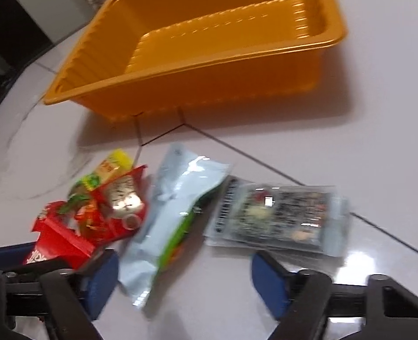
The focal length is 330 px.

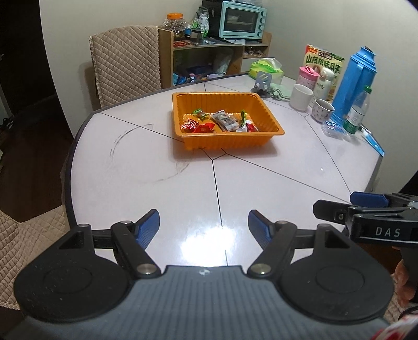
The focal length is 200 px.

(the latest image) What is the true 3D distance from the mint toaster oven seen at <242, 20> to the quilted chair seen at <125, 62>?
Estimated: 37.1 inches.
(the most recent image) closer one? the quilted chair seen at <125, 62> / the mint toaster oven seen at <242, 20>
That's the quilted chair.
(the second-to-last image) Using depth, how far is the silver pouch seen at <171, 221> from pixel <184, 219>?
Approximately 0.4 inches.
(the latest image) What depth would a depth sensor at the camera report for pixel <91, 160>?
It's about 17.6 inches away.
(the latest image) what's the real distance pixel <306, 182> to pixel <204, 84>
The distance is about 22.0 inches.
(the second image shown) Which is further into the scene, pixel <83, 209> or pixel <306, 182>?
I'd go with pixel <306, 182>.
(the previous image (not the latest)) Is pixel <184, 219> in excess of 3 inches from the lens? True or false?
True.
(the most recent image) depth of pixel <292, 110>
Roughly 27.1 inches from the viewpoint.
